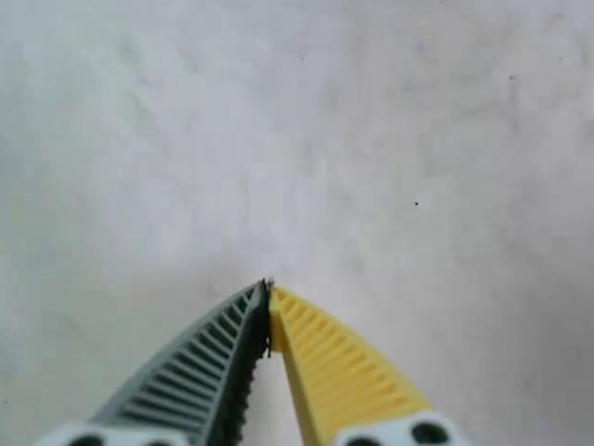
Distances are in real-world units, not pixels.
dist the spot at (x=475, y=132) to the spot at (x=558, y=344)? A rough figure will do. Roughly 78mm.
How do the spot at (x=40, y=186) and the spot at (x=558, y=344) compare, which is closer to the camera? The spot at (x=558, y=344) is nearer.
Now find how far the spot at (x=569, y=146) is from the spot at (x=349, y=152). A rough figure will do. Somewhere around 78mm.
